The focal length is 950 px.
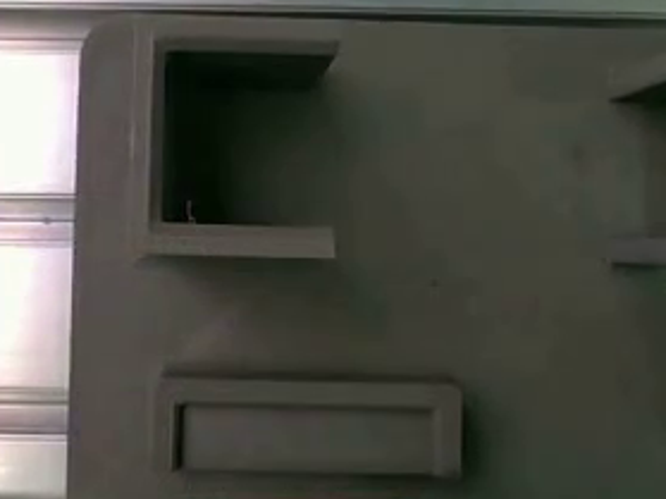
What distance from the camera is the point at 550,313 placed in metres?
0.198

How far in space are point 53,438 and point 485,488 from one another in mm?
89

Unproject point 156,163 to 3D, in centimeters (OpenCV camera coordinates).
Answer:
(-2.9, -1.4, 15.2)

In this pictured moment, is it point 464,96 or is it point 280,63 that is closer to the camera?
point 280,63

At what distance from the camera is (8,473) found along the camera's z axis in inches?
7.59

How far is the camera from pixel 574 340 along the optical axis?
19.9 centimetres

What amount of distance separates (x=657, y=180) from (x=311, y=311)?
0.248 feet

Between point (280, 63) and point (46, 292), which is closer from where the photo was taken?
point (280, 63)

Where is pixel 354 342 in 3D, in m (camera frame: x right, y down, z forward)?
(0.004, 0.019, 0.193)

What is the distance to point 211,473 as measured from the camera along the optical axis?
0.605 ft

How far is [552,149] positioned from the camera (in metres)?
0.197

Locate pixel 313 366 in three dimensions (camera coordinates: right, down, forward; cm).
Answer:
(-0.4, 2.3, 19.2)

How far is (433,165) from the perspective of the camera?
195mm

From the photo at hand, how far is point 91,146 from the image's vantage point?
7.37 inches

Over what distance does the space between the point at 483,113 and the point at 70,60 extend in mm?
86

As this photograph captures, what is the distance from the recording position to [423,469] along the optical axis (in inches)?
7.32

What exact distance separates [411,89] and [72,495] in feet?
0.349

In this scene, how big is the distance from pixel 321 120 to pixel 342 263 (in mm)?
29

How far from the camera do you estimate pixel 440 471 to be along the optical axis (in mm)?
185

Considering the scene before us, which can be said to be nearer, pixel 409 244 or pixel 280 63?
pixel 280 63

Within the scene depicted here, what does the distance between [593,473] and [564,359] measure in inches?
0.94
